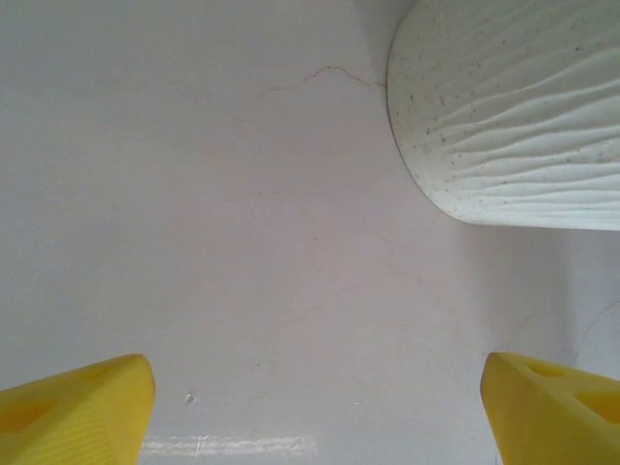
Input: between point (12, 335) and point (364, 83) which is further from camera
Output: Point (364, 83) is the more distant one.
Input: Checking: how far is point (397, 388) from my camera right now (centimeters)?
Output: 30.8cm or so.
Input: Which one is closer to the lens, point (334, 108) or point (558, 289), in this image?
Output: Point (334, 108) sits closer.
